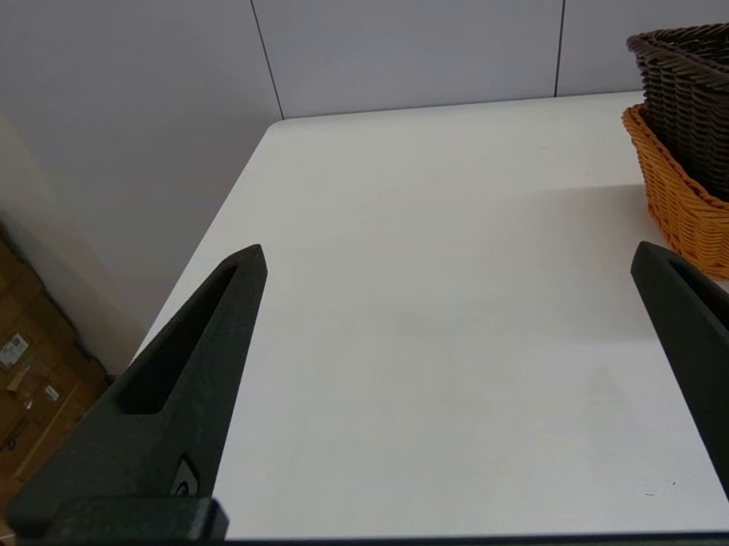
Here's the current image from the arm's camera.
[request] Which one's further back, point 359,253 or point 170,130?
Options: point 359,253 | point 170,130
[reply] point 170,130
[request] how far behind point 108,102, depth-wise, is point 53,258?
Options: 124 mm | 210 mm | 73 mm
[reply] 210 mm
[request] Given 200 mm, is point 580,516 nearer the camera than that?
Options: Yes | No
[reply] No
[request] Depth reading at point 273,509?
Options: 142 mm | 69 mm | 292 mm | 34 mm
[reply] 292 mm
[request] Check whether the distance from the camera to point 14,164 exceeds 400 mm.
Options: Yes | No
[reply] Yes
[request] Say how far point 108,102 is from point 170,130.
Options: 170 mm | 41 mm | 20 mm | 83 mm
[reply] 83 mm
